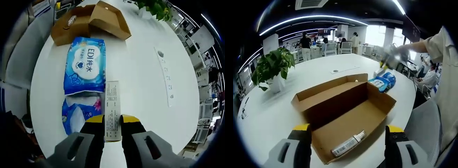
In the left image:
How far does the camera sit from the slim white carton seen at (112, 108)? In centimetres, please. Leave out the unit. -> 12.0
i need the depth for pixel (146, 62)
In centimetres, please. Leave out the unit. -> 26.2
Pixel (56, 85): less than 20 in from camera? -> yes
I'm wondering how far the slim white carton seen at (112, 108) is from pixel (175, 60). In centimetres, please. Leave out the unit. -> 46.1
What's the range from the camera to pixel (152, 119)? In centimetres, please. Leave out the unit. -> 20.6
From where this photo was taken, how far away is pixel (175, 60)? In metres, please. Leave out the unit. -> 0.315
